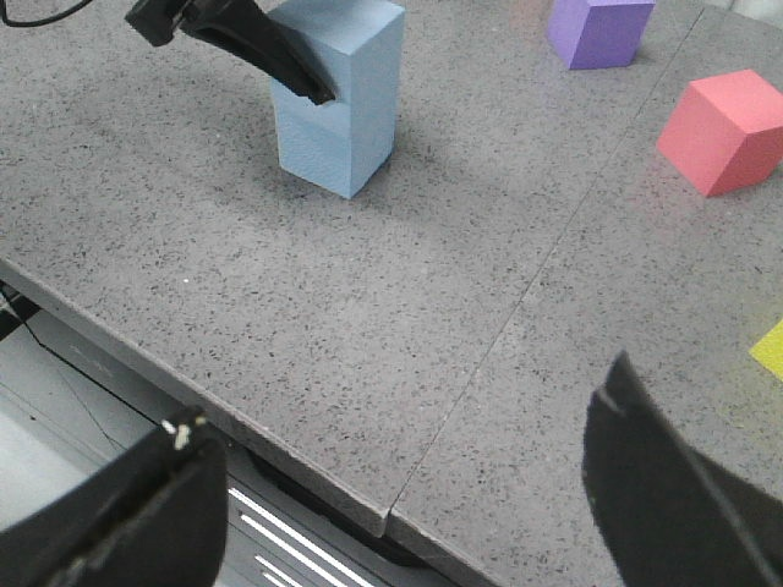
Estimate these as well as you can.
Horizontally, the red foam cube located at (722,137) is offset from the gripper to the right.
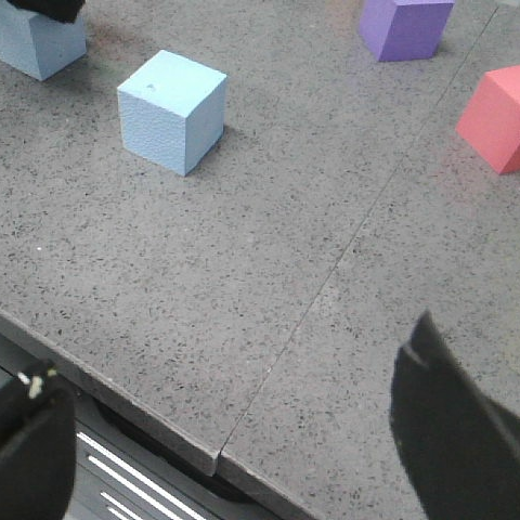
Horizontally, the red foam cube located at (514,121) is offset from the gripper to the right.
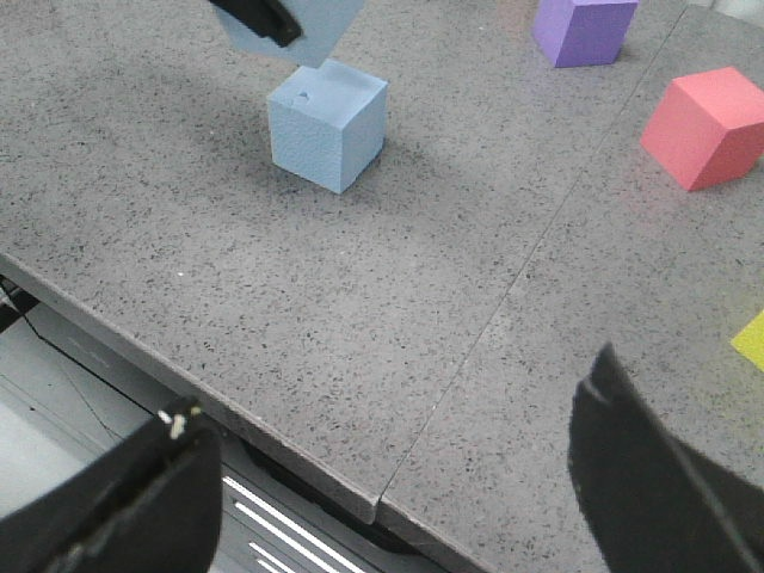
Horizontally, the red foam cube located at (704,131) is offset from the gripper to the right.
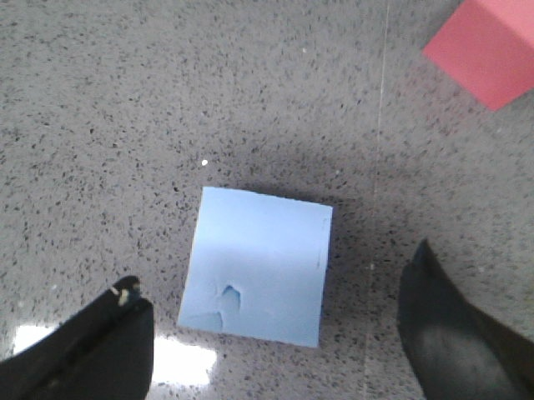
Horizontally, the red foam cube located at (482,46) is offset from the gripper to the right.
